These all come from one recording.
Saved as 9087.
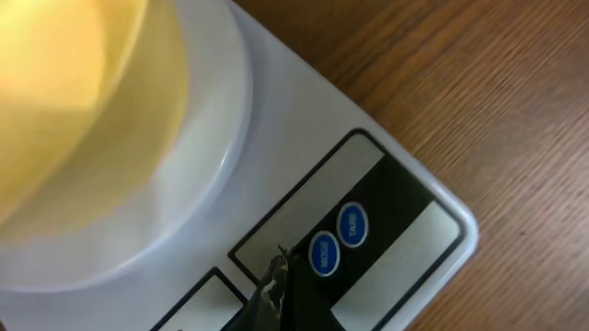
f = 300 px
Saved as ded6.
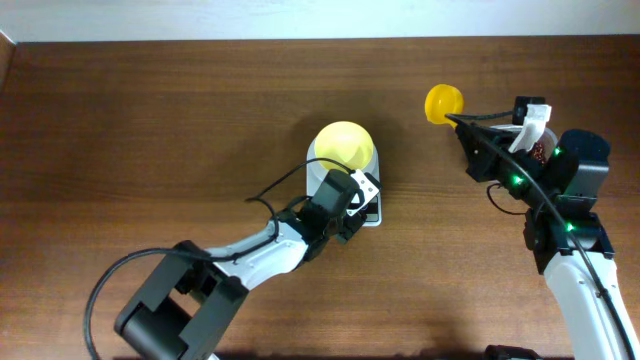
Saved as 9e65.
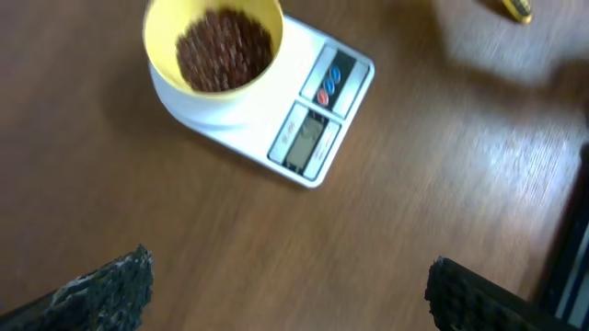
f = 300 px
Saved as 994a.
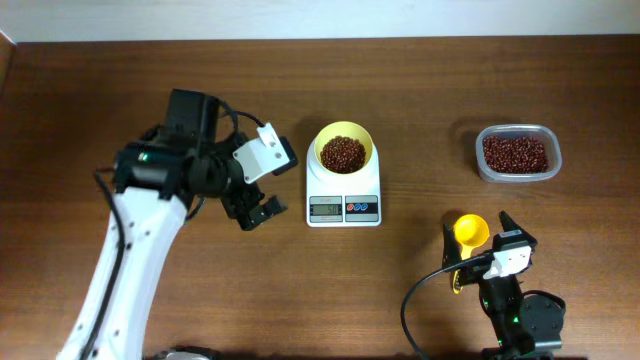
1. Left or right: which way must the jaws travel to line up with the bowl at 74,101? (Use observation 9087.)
Easy: left.
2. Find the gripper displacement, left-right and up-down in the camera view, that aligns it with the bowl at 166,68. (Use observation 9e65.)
Shift 11.5 cm to the left and 3.4 cm up.
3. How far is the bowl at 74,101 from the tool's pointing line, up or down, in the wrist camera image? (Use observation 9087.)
Move 4.6 cm up.
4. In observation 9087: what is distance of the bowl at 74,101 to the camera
The camera is 10.7 cm from the bowl at 74,101.
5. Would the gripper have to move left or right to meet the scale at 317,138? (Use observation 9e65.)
Going by the photo, right.
